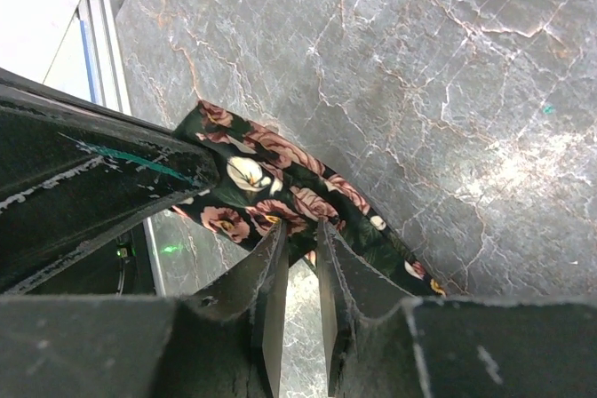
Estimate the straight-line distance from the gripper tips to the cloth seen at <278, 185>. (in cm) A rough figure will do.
about 2 cm
